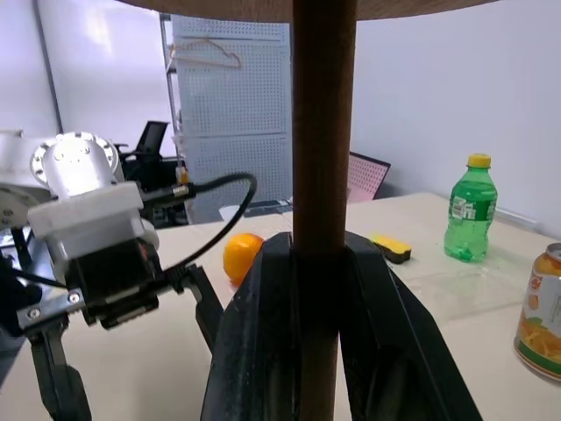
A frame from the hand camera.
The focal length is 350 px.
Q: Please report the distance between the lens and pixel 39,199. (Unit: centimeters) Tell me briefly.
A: Approximately 24.6cm.
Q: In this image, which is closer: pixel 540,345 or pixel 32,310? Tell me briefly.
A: Should be pixel 32,310.
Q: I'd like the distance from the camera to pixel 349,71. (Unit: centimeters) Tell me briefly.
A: Roughly 7.1cm.
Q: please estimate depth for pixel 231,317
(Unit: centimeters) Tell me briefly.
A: Its depth is about 6.4cm.
